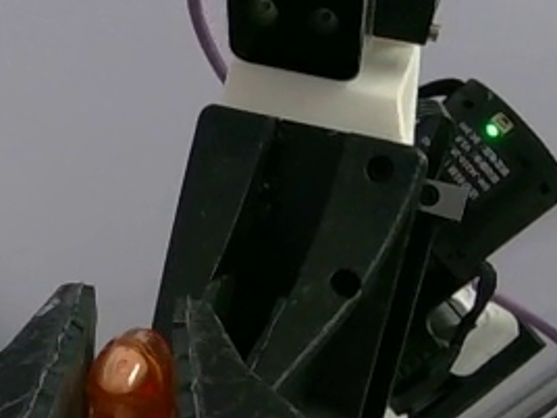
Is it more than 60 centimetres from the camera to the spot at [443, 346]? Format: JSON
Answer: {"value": false}
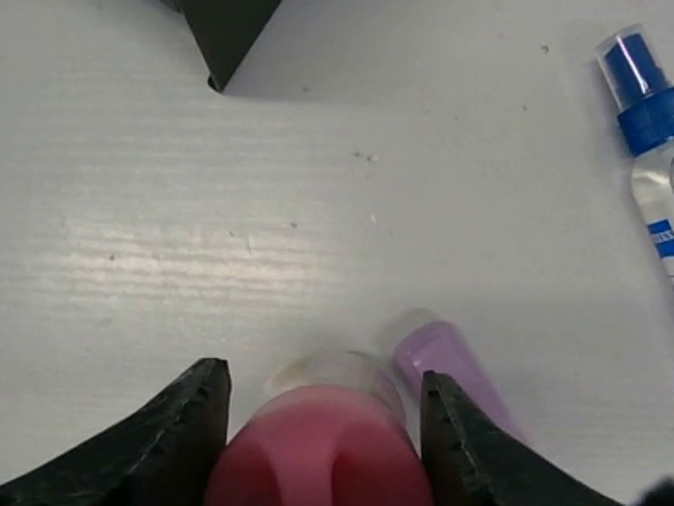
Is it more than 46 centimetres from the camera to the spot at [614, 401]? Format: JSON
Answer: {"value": false}
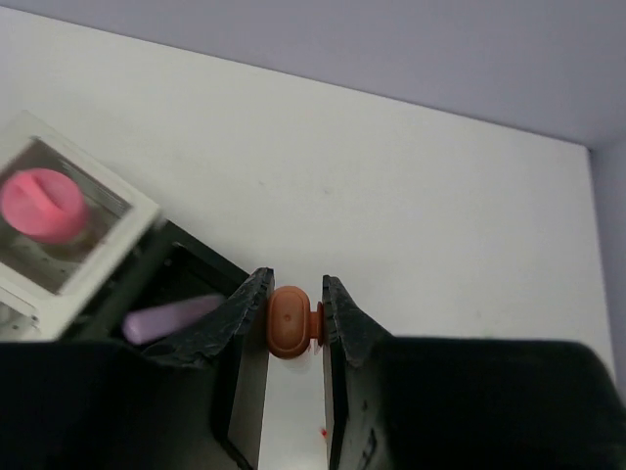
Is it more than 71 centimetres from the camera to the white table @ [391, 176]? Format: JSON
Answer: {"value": false}
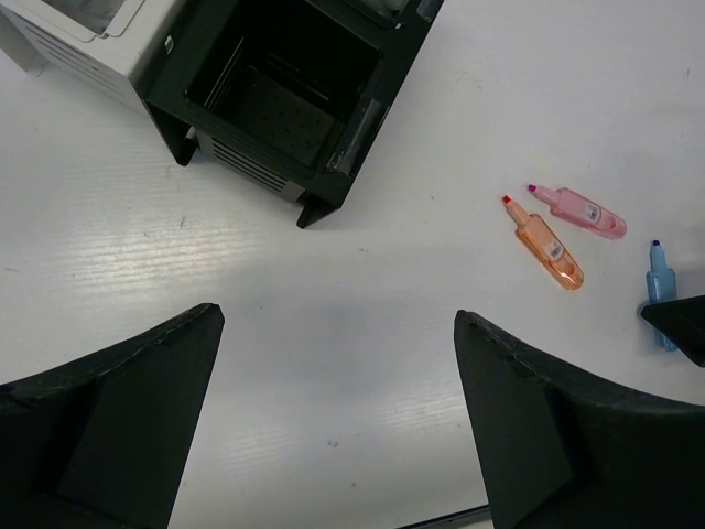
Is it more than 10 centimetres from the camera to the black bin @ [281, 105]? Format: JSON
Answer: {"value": true}
